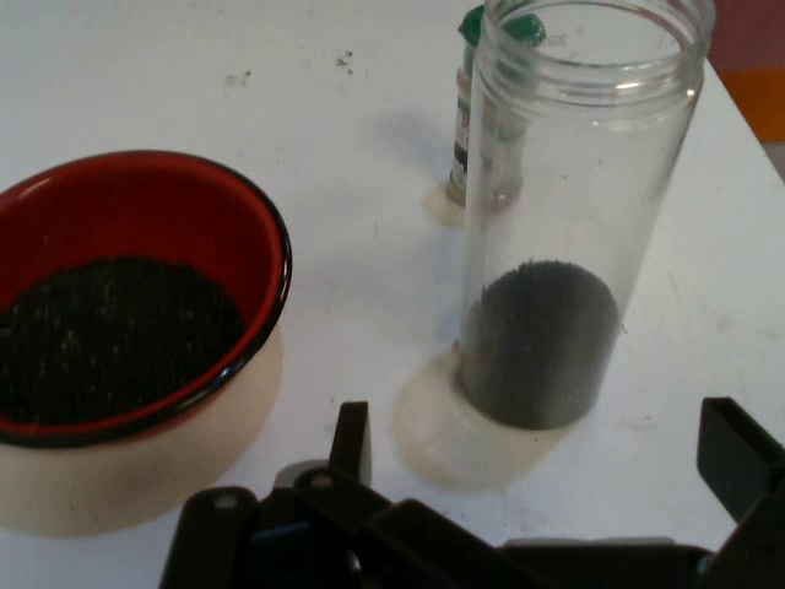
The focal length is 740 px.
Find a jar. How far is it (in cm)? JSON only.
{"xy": [558, 233], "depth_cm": 22.7}
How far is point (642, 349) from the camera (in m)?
0.345
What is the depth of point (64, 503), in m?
0.309
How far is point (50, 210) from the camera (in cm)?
35.4
